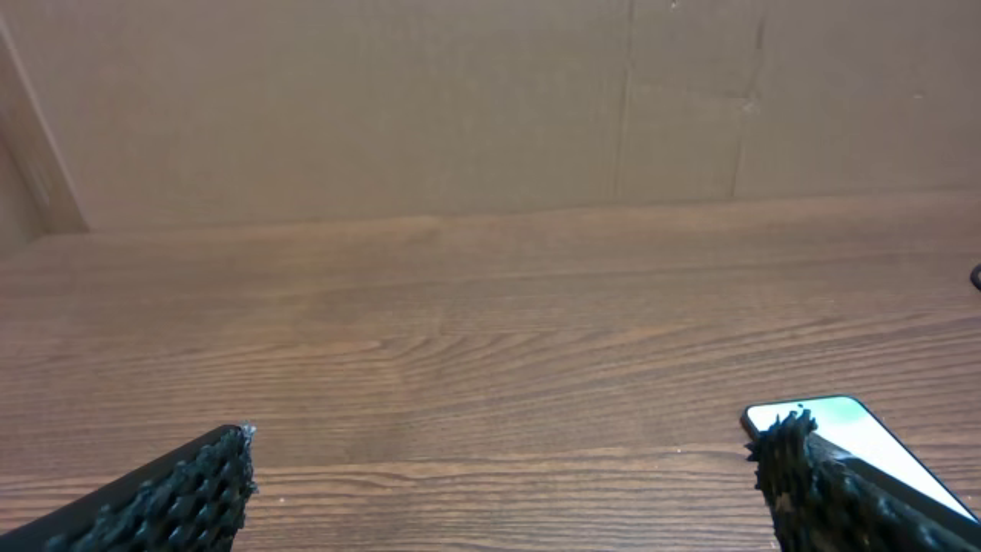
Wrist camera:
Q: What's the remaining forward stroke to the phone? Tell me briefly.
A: Around 6.0 inches to go.
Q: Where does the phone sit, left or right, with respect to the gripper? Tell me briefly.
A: Right, that's it.
